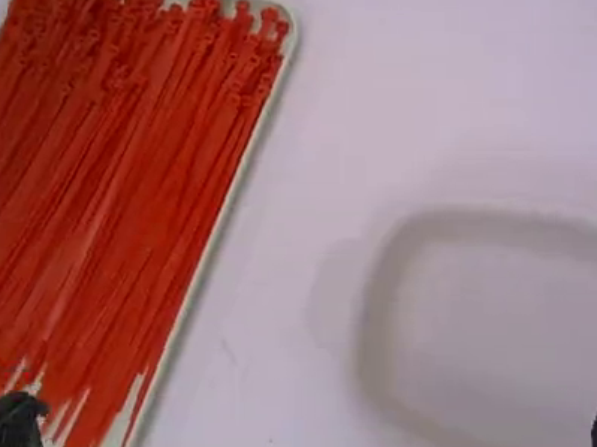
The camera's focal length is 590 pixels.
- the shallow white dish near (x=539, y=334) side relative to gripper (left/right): right
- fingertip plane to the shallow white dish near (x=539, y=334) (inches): 7.6
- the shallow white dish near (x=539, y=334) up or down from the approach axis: down
